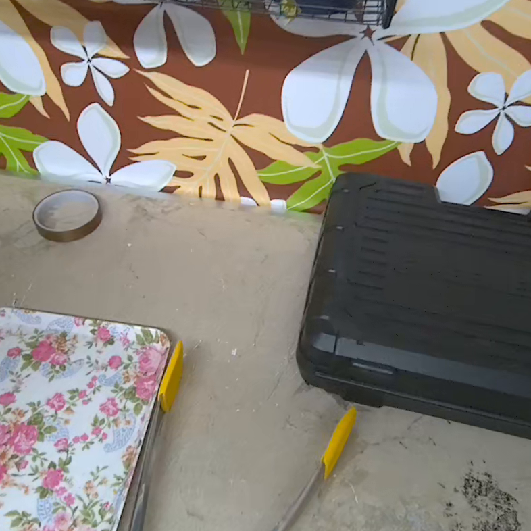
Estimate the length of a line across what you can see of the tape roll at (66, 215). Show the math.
Real size ≈ 9.2 cm
Edges: (34, 224), (102, 207)
Size in pixels = √((102 - 34)² + (224 - 207)²) = 70 px
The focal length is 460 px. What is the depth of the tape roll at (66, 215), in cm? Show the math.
Distance = focal length × real size / size in pixels = 460 × 9.2 / 70 = 60.5 cm
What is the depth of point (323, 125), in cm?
57.9
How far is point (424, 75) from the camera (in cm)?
51.6
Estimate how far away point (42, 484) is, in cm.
39.7
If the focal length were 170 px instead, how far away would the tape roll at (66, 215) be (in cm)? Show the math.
Distance = focal length × real size / size in pixels = 170 × 9.2 / 70 = 22.3 cm
